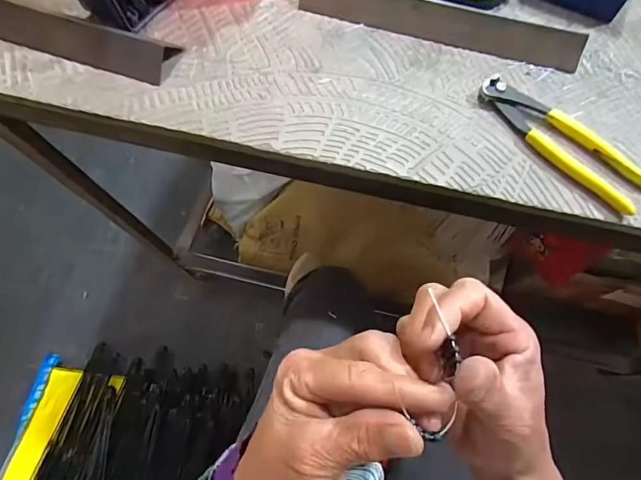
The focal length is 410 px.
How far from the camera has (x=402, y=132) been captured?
1.183ft

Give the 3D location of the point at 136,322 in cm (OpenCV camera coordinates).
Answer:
(-47.3, 21.2, 111.5)

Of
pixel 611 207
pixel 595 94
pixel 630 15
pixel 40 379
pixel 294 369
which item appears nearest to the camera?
pixel 294 369

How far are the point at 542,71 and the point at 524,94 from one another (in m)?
0.054

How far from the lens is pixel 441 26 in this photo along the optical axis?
0.399 meters

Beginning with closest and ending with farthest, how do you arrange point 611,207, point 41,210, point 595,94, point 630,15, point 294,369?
1. point 294,369
2. point 611,207
3. point 595,94
4. point 630,15
5. point 41,210

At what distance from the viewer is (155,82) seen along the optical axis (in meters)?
0.384

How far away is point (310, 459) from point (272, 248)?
923 millimetres

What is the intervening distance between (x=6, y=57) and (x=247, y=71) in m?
0.229

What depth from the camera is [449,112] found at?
36.7cm

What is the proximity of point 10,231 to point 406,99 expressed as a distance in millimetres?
1572

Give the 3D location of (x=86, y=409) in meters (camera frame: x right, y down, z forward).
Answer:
(-0.546, 0.397, 1.030)

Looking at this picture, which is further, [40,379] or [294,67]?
[40,379]

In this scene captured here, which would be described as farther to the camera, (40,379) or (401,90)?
(40,379)

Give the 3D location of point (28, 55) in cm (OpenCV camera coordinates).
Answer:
(-27.7, -17.7, 40.5)

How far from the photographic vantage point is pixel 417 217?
1.011 meters

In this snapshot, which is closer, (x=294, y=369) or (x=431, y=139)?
(x=294, y=369)

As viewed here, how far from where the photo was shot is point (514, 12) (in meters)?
0.421

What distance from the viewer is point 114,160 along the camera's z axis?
4.349 feet

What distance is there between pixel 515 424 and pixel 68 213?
1.736 meters

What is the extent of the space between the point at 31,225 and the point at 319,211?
1.098 m

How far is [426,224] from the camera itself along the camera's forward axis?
100.6 cm

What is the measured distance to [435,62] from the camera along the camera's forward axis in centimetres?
39.3
